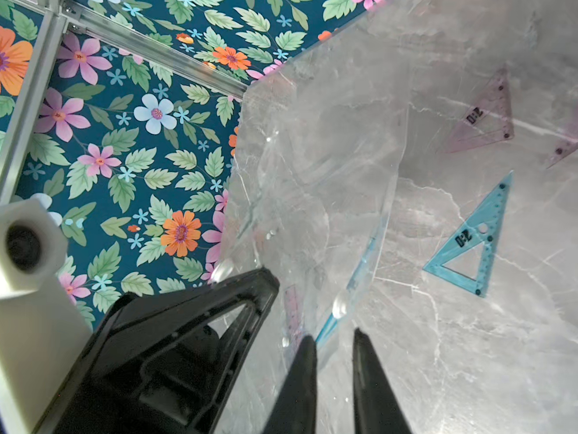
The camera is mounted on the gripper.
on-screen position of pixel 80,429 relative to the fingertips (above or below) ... below
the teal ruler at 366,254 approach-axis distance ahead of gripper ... 24.7cm
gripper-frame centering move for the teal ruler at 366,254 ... right by 5.1cm, down by 16.6cm
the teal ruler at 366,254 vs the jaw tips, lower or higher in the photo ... higher
